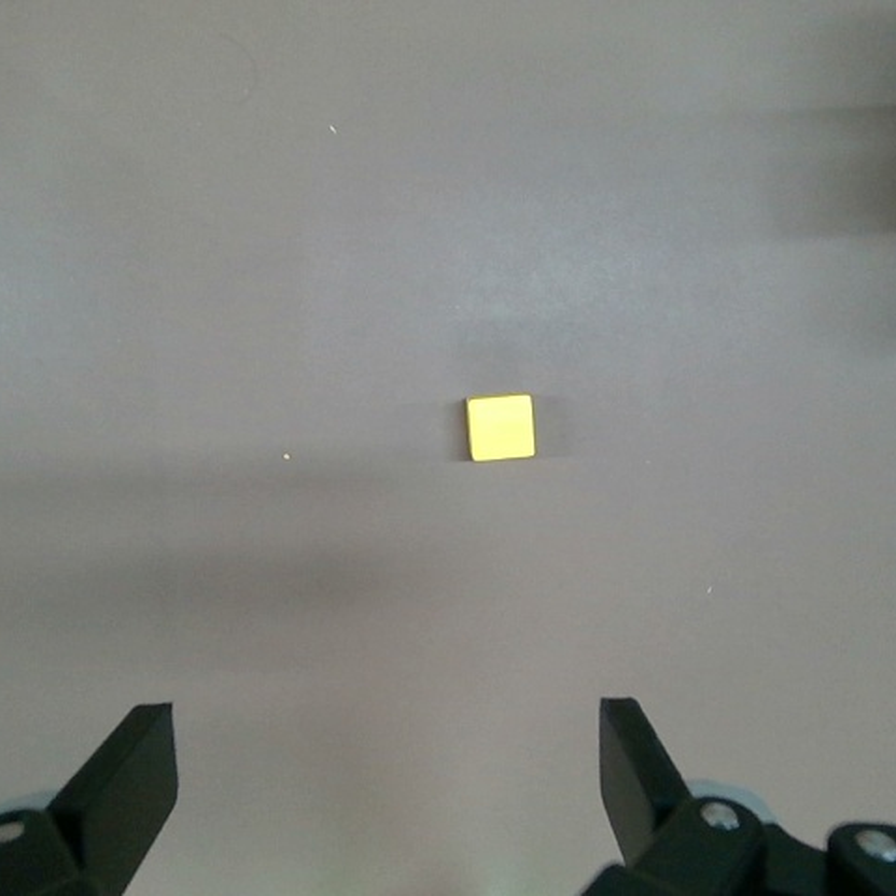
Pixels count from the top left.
Lateral offset direction of the yellow block relative to the TCP: left or right?
right
Determine the axial distance between the fingertips and the yellow block.
0.421 m
In the wrist image, what vertical offset does the yellow block have from the end effector's pointing axis?
up by 0.037 m
